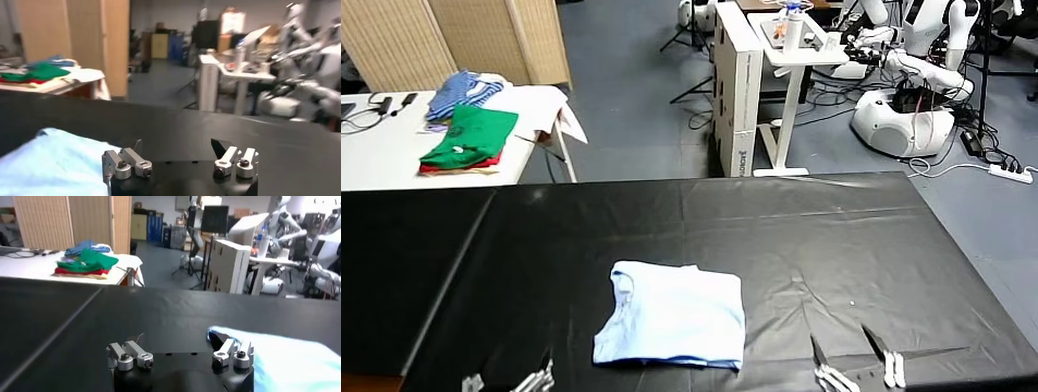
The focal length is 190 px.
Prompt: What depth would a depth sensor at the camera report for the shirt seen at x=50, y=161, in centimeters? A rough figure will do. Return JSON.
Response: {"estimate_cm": 34}

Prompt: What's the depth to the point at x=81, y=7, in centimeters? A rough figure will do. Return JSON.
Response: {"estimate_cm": 214}

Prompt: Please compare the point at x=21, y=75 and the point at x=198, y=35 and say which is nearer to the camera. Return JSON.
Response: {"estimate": "point at x=21, y=75"}

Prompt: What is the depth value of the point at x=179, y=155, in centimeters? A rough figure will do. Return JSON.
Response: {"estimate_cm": 45}

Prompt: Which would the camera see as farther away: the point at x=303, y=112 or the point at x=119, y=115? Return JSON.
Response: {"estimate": "point at x=303, y=112"}

